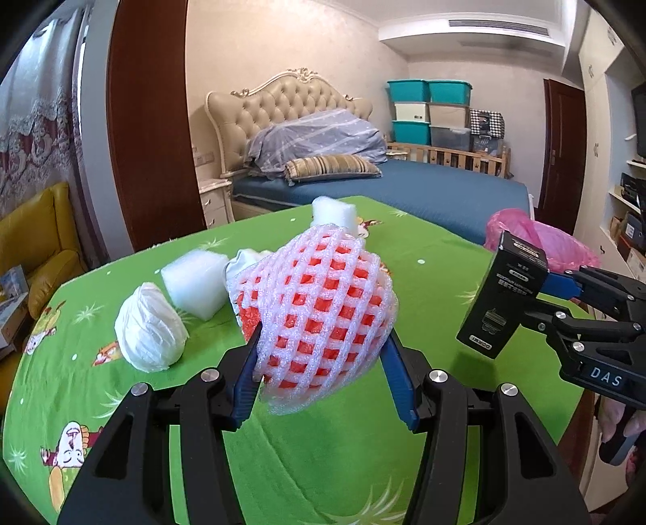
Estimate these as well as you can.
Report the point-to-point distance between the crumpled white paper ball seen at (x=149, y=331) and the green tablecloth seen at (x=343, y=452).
17.2 cm
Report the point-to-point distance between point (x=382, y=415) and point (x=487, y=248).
32.9 cm
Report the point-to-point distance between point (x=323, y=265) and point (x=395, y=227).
36.6 cm
